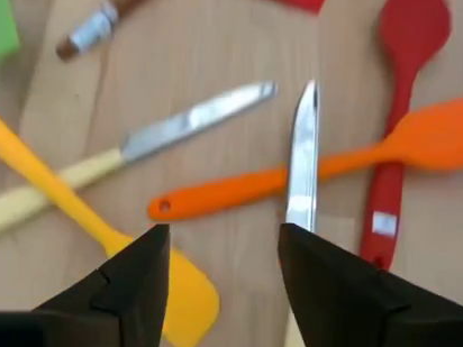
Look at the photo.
Would shifting the gripper slightly rightward, as seen by the camera, bring it nearer to the yellow-handled knife at (302, 164)?
Options: yes | no
yes

Horizontally speaking, is the yellow-handled knife at (302, 164) between the yellow spatula at (87, 216) and the right edge of the image?
Options: yes | no
yes

With x increasing to the right across the image, is the x-coordinate of the yellow spatula at (87, 216) less than that of the orange spatula at (355, 156)?
Options: no | yes
yes

